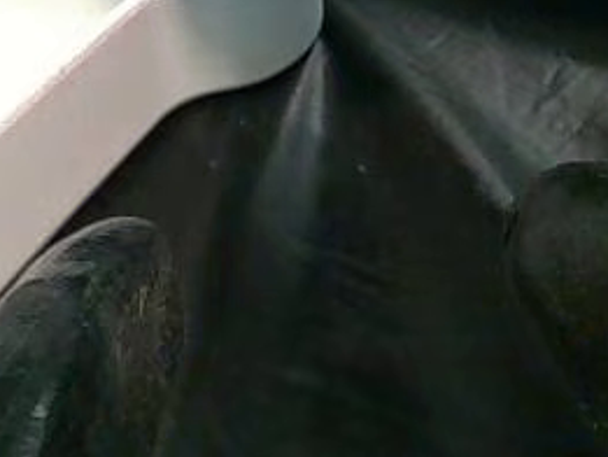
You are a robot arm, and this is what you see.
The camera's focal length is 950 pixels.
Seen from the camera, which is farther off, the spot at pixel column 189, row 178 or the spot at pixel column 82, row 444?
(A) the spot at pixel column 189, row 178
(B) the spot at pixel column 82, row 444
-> (A)
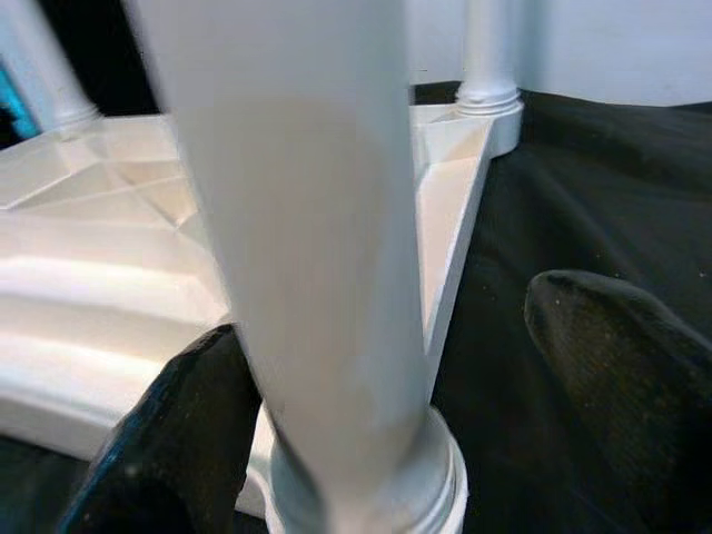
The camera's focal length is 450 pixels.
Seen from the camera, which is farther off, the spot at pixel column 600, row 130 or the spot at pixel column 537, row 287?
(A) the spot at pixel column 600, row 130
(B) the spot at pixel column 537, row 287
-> (A)
